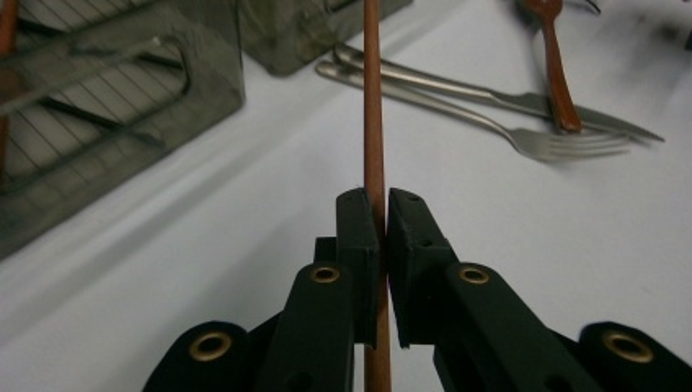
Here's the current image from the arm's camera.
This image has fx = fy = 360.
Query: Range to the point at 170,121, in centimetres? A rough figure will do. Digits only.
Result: 16
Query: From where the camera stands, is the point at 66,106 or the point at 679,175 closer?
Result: point at 66,106
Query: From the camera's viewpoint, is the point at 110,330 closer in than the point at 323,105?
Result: Yes.
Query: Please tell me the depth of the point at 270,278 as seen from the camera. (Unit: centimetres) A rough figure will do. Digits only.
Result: 16
